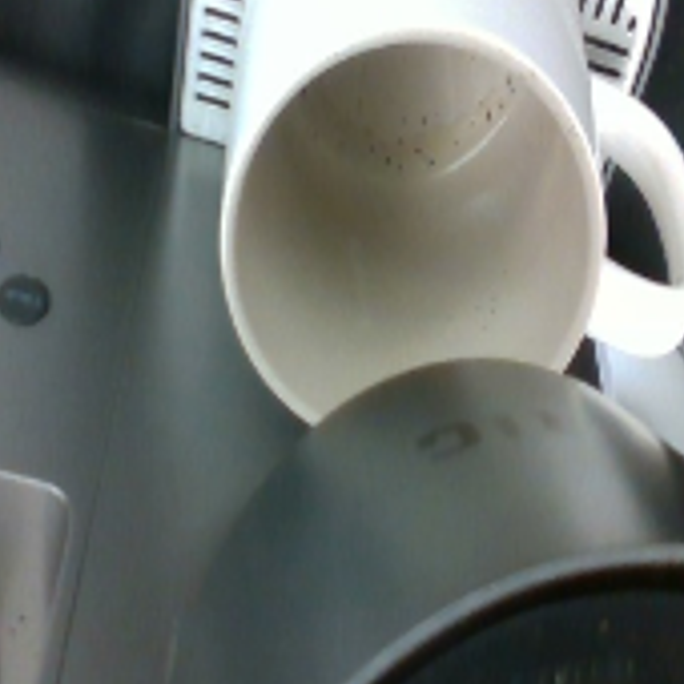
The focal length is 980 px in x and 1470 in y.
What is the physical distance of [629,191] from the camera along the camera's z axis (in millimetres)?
353

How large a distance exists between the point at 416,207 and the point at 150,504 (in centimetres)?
11.6

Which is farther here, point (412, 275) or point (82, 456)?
point (412, 275)

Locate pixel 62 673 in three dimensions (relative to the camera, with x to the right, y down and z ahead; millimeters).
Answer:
(-64, 51, 229)

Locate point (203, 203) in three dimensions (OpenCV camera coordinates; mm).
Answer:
(-46, -31, 325)

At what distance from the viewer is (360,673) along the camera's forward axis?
91 mm

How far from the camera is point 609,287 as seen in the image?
261 mm

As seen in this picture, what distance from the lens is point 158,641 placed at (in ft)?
0.78

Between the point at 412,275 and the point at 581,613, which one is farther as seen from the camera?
the point at 412,275

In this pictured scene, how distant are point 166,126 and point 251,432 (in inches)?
3.97

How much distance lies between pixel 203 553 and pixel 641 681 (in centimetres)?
16.8

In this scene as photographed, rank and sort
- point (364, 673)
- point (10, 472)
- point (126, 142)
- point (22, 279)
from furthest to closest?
point (126, 142) > point (22, 279) > point (10, 472) > point (364, 673)

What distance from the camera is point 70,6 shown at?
340 millimetres

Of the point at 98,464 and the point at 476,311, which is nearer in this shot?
the point at 98,464

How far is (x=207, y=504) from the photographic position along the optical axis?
260mm

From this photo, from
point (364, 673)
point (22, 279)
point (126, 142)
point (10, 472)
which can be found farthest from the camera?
point (126, 142)

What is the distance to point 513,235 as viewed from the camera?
0.965ft

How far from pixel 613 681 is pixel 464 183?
0.23 metres

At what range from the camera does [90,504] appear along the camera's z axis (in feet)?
0.83

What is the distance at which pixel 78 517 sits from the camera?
0.826 feet

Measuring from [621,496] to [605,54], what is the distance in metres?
0.23

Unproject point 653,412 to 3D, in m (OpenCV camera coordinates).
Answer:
(0.108, 0.016, 0.348)
